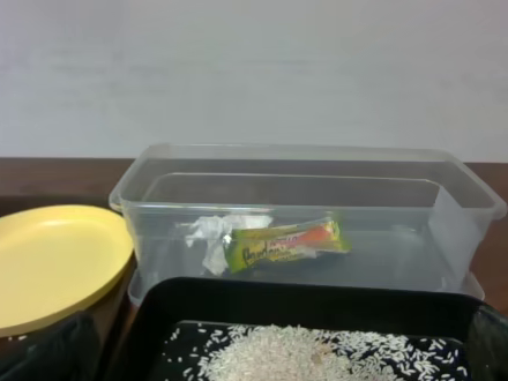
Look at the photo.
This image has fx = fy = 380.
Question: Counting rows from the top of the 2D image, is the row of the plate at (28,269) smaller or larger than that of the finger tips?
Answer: Smaller.

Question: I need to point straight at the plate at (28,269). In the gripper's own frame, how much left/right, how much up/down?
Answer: 24.4 cm left, 13.7 cm down.

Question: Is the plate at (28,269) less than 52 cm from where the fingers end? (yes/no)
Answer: Yes.

